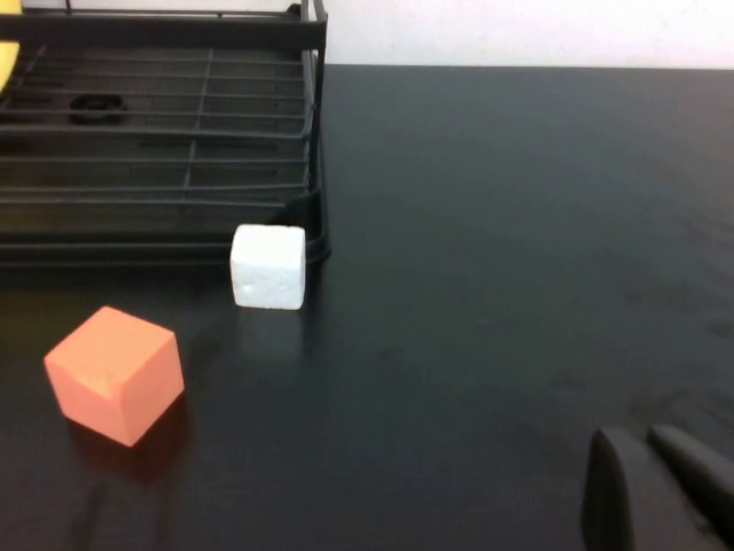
What gripper opening do I need for the white block located at 268,253 in millimeters? -> 37
How much jaw opening does the orange block located at 112,372 require in millimeters? -> 49
From the camera, how far is the orange block located at 112,372 in millimeters? -> 275
how far the rack located at 106,106 from the orange block located at 112,372
Measure in millimeters. -> 284
what depth is the white block located at 268,253 at
Measure in millimeters. -> 340
